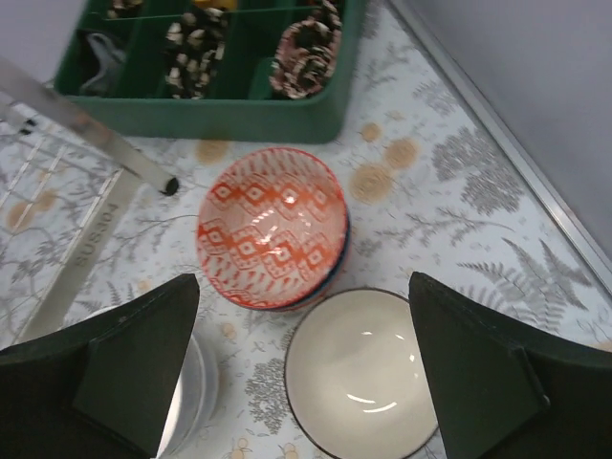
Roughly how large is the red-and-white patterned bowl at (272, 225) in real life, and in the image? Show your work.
Real size ≈ 11.8 cm
Opposite edges: (273, 147), (273, 310)
Size in the image = 310 - 147 = 163 px
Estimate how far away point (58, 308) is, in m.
0.33
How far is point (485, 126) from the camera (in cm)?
34.8
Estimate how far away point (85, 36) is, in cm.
39.6
